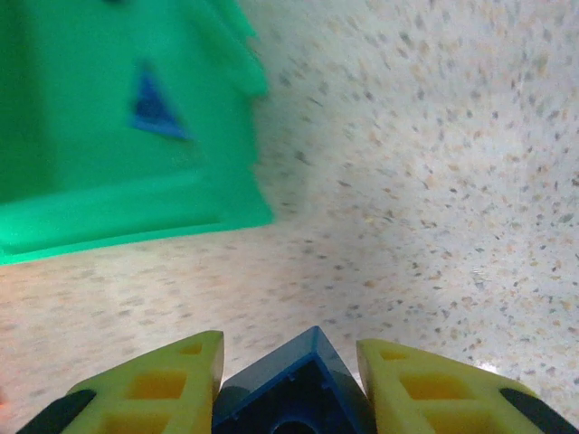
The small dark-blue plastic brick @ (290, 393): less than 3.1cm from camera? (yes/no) No
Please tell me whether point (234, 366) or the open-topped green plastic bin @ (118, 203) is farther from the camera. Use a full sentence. Comparing point (234, 366) with the open-topped green plastic bin @ (118, 203), the object at greater depth is the open-topped green plastic bin @ (118, 203).
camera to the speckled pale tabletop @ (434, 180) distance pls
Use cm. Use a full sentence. The estimated depth of the speckled pale tabletop @ (434, 180) from the camera is 13.3cm.
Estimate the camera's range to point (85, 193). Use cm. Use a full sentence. The distance between the lens and point (85, 193) is 11.4cm.
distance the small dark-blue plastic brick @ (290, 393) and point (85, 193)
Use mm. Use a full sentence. As the crow flies, the small dark-blue plastic brick @ (290, 393) to point (85, 193) is 90mm.
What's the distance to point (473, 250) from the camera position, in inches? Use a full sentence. Measured from the camera, point (473, 250) is 5.2in away.
